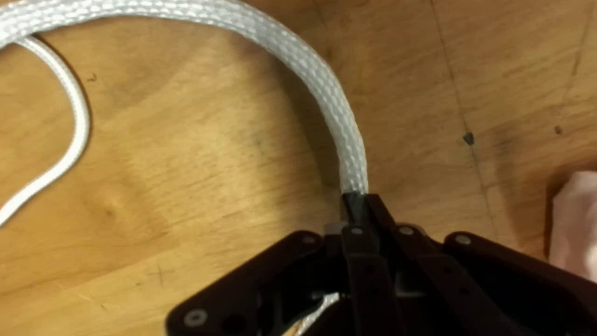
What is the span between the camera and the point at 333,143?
17.4cm

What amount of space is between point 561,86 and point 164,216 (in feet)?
0.692

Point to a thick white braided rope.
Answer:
[327,89]

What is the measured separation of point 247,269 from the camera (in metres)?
0.104

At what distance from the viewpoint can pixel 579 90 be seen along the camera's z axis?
16.3 centimetres

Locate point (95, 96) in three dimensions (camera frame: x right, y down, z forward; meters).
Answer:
(-0.101, -0.037, 0.169)

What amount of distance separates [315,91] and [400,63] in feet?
0.138

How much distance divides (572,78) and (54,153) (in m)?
0.259

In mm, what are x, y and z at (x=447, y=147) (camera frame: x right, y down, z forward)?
(75, -12, 173)

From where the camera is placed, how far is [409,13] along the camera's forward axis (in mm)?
153

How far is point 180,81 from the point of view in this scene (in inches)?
6.53

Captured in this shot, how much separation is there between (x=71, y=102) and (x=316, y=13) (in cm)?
12.7

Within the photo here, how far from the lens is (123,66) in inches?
6.47

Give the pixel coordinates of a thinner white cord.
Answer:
(80, 126)

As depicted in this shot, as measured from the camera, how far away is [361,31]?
0.156 meters

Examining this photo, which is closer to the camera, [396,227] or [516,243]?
[396,227]

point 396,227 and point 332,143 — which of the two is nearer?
point 396,227

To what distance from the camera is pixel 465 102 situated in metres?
0.165

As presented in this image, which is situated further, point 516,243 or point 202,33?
point 516,243
